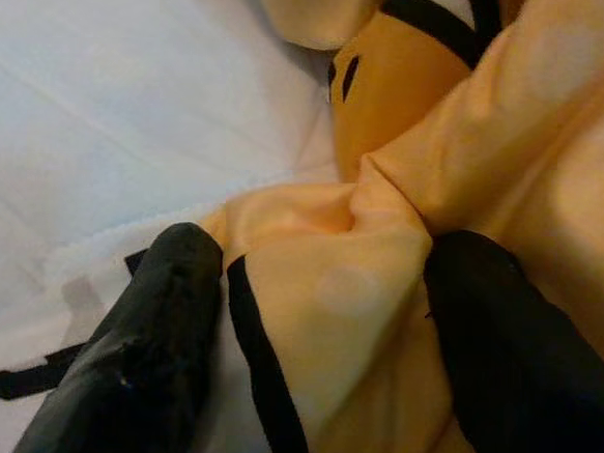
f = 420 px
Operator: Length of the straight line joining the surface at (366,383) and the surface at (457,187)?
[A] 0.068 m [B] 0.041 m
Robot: [B] 0.041 m
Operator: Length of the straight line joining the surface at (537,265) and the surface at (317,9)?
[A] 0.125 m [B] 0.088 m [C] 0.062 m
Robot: [B] 0.088 m
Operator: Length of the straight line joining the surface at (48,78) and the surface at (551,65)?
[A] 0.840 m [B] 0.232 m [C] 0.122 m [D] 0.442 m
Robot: [C] 0.122 m
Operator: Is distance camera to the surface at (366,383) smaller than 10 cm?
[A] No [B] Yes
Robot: [B] Yes
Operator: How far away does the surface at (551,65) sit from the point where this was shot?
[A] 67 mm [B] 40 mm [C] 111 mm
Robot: [A] 67 mm
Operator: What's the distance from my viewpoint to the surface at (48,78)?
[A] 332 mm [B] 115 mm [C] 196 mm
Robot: [B] 115 mm
